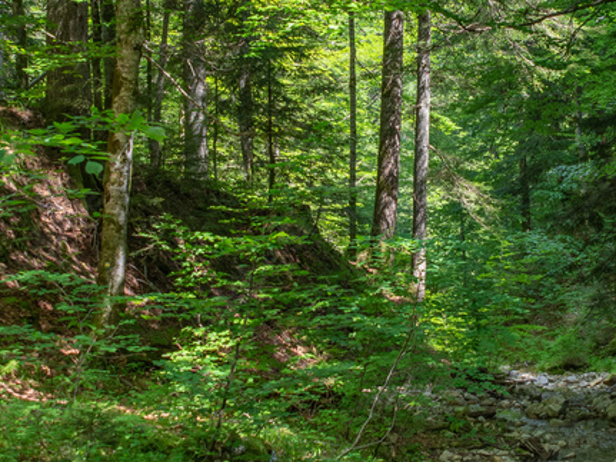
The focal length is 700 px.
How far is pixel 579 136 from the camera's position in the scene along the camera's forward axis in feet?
59.6

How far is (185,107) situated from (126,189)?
6634 millimetres

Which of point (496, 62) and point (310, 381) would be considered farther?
point (496, 62)

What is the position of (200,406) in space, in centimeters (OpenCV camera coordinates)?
(-83, 142, 576)

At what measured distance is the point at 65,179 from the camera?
31.0 feet

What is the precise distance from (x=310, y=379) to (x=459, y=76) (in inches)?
391

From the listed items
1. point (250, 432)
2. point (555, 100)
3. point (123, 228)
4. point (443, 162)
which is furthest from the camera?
point (443, 162)

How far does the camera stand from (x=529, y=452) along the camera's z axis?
796cm

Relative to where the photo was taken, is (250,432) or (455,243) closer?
(250,432)

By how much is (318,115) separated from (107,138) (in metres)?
8.17

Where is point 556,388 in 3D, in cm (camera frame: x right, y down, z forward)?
(449, 283, 1193)

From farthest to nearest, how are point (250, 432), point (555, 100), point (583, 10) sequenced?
point (555, 100), point (583, 10), point (250, 432)

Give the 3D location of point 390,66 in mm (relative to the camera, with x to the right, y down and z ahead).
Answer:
(1521, -2902, 12328)

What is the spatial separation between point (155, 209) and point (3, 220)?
2044mm

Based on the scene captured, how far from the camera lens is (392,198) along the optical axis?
492 inches

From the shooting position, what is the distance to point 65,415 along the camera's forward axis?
530cm

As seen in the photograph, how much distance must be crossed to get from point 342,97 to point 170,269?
13.2 meters

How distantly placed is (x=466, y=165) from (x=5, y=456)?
2361 cm

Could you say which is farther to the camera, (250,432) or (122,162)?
(122,162)

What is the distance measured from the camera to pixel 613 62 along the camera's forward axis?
432 inches

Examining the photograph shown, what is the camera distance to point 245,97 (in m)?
14.2

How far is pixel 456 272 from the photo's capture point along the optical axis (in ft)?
24.3

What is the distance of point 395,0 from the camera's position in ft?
25.8
